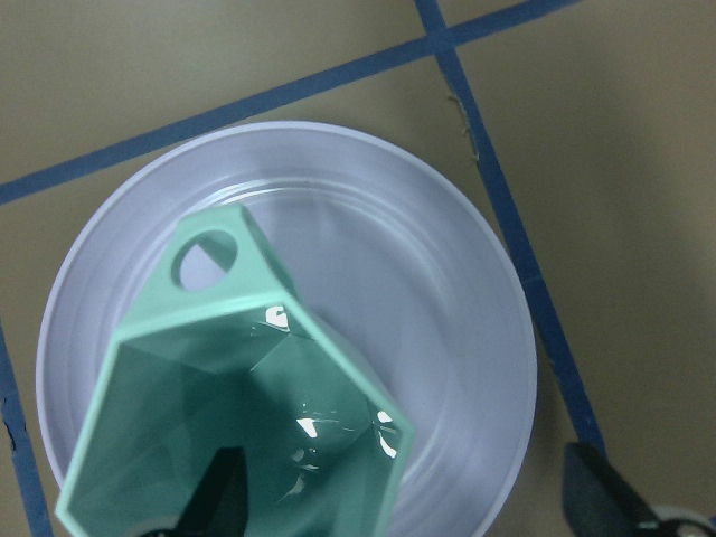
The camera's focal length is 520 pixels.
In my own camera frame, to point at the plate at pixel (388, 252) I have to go up.
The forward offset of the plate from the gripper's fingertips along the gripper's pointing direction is 7.0 cm.
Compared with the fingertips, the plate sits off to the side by 0.1 cm to the left.
